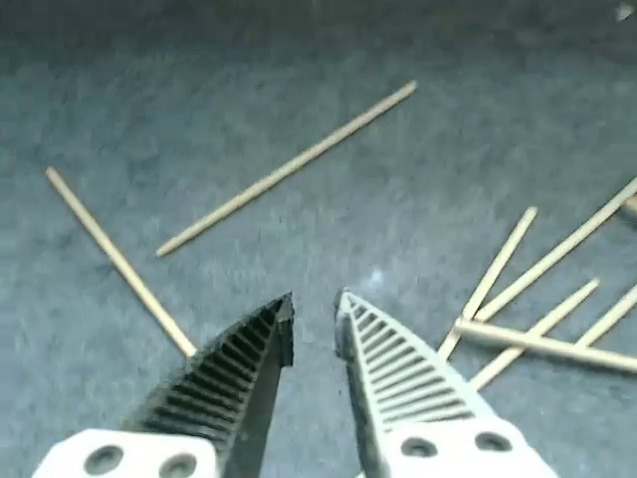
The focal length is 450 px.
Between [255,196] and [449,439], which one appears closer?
[449,439]

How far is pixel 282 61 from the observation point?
28.5 centimetres

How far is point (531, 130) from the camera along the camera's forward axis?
0.262 meters

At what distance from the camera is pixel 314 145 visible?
0.874 feet

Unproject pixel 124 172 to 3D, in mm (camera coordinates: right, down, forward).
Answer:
(-111, -35, 268)

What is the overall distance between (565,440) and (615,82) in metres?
0.208

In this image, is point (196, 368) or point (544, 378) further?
point (544, 378)

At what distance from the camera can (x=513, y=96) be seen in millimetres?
270

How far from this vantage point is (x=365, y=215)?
0.828ft

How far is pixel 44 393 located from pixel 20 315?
0.147 feet

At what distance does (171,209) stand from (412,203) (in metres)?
0.137

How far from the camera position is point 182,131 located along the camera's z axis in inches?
10.82

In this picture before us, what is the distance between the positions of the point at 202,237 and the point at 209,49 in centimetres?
13.0

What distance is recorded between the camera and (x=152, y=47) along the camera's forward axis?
0.298m

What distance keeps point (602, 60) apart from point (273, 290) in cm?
24.5

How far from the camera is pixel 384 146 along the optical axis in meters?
0.265

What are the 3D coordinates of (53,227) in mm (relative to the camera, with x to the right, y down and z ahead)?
(-148, -3, 259)

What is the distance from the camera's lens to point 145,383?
0.233 meters

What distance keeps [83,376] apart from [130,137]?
0.138 m

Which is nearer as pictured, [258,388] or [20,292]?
[258,388]

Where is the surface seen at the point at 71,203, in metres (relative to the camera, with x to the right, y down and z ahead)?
(-0.139, -0.017, 0.262)
